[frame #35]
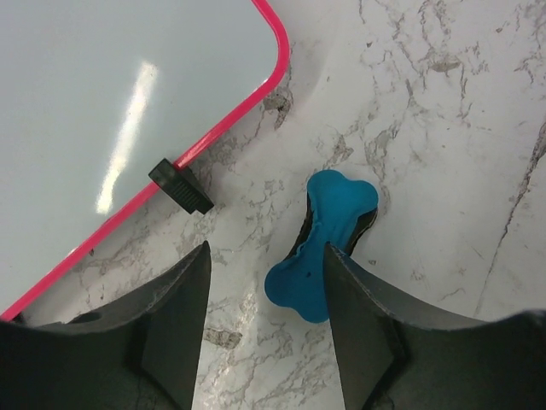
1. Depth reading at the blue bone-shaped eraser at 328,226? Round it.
Approximately 16 cm.
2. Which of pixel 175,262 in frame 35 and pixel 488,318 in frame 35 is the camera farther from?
The farther one is pixel 175,262 in frame 35.
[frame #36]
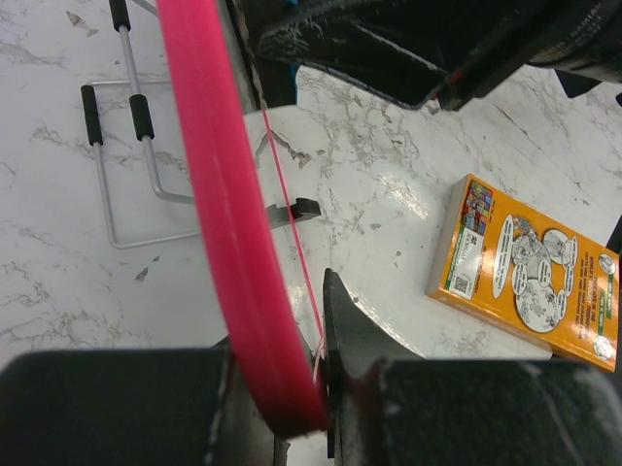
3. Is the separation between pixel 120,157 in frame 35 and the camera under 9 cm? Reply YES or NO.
NO.
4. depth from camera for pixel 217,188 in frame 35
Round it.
21 cm or so.
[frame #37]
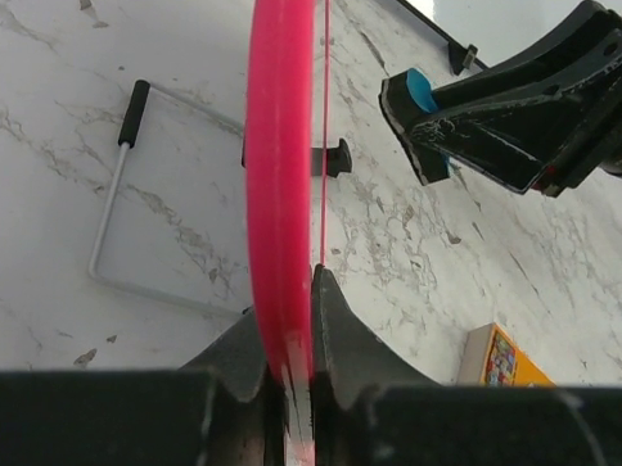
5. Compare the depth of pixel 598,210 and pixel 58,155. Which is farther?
Pixel 598,210 is deeper.
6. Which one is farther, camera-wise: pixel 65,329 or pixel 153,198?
Probably pixel 153,198.
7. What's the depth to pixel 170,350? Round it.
Approximately 28 cm.
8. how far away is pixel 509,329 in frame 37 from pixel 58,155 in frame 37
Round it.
Best guess: 41 cm.
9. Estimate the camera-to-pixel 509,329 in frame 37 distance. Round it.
Around 48 cm.
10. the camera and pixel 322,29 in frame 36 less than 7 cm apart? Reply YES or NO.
NO.
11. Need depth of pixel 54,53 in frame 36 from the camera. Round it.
Pixel 54,53 in frame 36 sits about 33 cm away.
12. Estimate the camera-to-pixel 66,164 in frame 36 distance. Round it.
It's roughly 31 cm from the lens.
